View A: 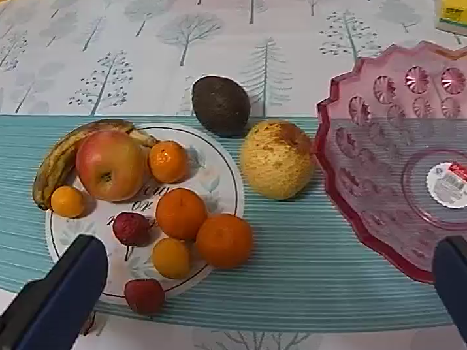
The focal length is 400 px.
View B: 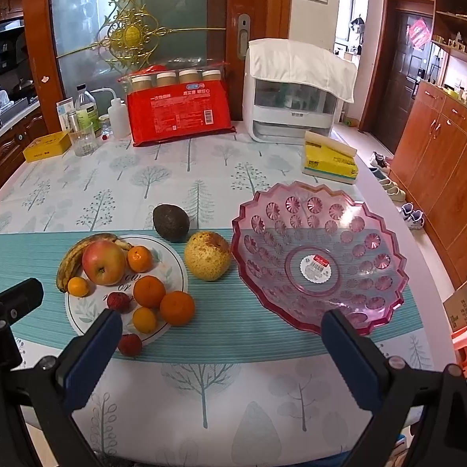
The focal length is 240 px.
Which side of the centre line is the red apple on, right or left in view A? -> left
